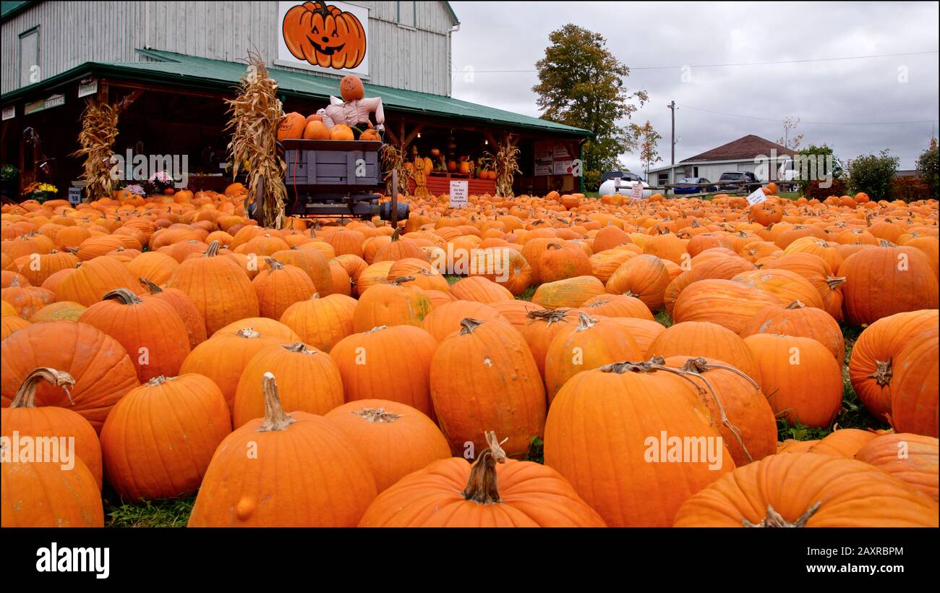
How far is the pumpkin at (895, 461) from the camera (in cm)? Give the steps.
Edges: (857, 453), (939, 496)
Actual size ≈ 23.1 cm
Size in pixels = √((939 - 857)² + (496 - 453)²) = 93 px
Focal length ≈ 620 px
Depth = focal length × actual size / size in pixels = 620 × 23.1 / 93 = 154.0 cm
